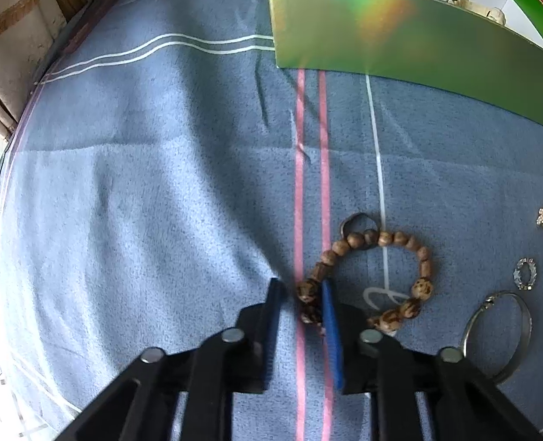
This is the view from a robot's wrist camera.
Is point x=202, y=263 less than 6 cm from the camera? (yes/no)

no

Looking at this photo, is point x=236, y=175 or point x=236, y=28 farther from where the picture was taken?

point x=236, y=28

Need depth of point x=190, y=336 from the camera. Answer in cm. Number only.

13.2

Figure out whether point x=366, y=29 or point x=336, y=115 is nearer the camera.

point x=366, y=29

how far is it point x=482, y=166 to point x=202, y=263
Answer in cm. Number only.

18.8

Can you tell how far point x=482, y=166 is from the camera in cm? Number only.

13.3

